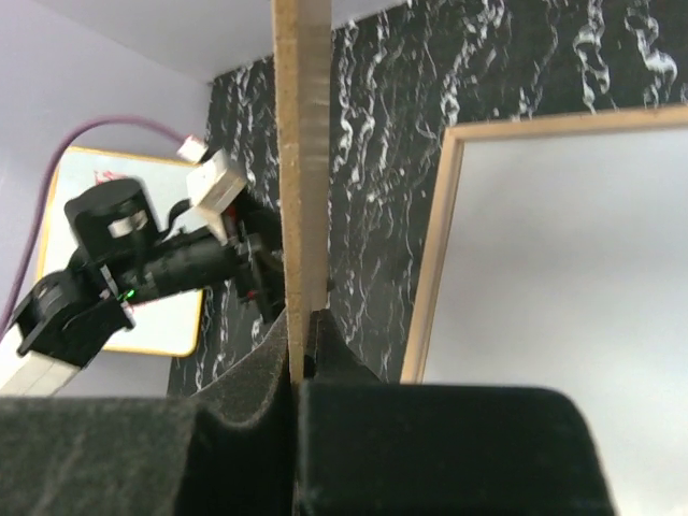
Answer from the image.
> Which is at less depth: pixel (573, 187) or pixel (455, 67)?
pixel (573, 187)
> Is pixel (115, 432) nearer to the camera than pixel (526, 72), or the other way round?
pixel (115, 432)
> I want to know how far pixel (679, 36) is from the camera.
440 mm
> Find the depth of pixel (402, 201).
613 mm
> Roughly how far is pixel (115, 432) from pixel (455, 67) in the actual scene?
638 mm
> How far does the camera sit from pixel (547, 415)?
33 mm
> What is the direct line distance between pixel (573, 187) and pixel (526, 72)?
150 mm
